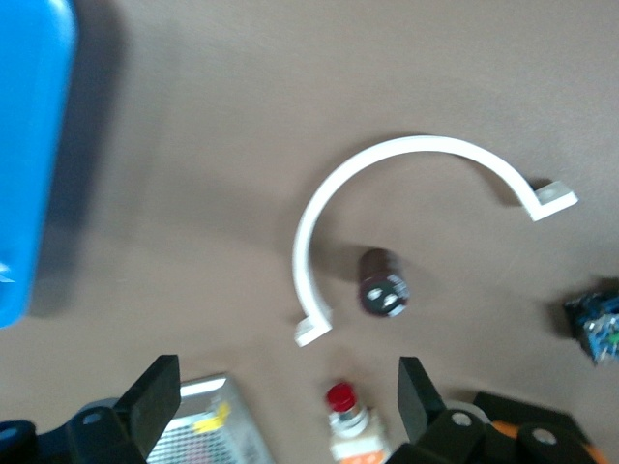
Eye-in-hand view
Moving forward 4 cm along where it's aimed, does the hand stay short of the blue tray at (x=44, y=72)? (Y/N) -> Y
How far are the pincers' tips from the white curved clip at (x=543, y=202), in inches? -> 6.8 in
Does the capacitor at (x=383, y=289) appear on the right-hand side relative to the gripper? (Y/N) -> Y
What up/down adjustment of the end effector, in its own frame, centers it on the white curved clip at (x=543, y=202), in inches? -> up 3.0 in
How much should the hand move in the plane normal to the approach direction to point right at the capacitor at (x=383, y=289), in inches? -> right 2.0 in; up 1.0 in
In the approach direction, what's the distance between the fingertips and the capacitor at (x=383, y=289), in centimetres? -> 5.7 cm
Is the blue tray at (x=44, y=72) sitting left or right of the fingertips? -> left
